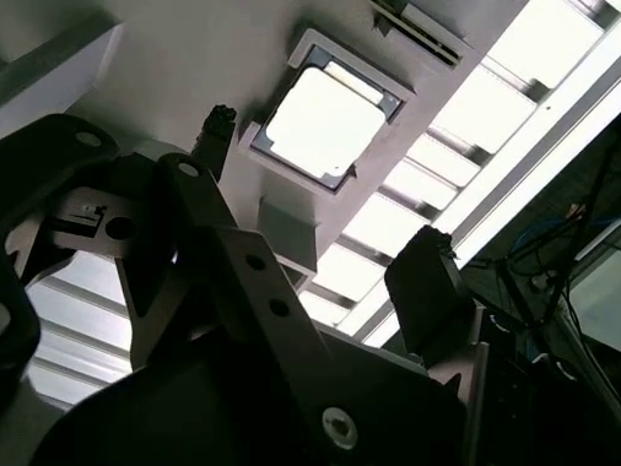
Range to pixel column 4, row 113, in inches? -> 5.0 inches
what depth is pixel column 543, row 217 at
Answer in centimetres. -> 128.8 centimetres
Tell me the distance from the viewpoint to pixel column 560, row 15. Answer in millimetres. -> 213 millimetres
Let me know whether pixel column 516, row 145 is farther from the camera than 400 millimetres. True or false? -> False
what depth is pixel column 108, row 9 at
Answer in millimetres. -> 199 millimetres
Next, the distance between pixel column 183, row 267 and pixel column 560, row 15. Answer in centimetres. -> 20.5 centimetres
